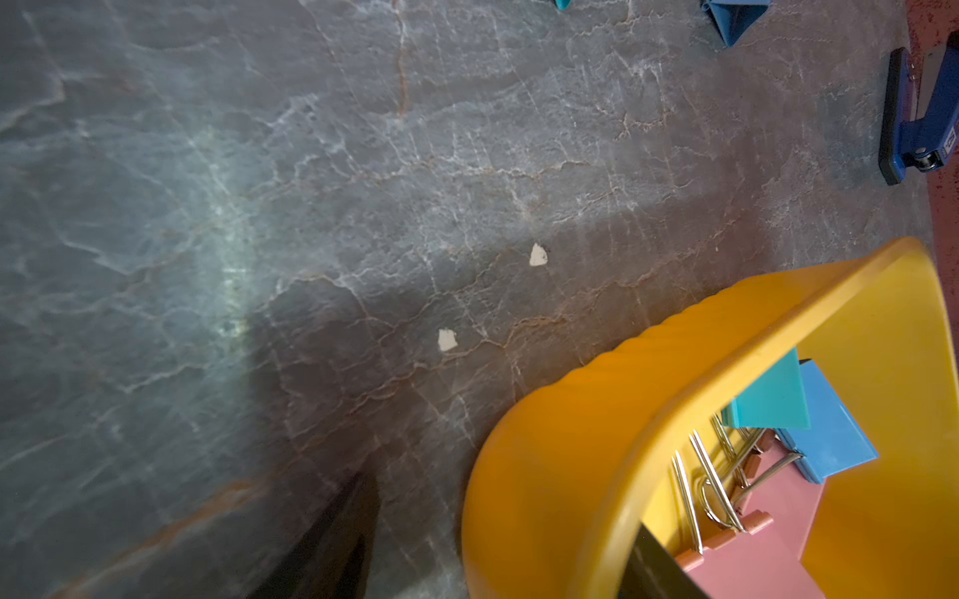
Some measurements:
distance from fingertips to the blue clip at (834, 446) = 7 in.
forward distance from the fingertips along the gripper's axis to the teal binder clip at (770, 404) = 2 in.
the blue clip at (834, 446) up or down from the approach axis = Down.
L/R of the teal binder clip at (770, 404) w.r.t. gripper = Right.
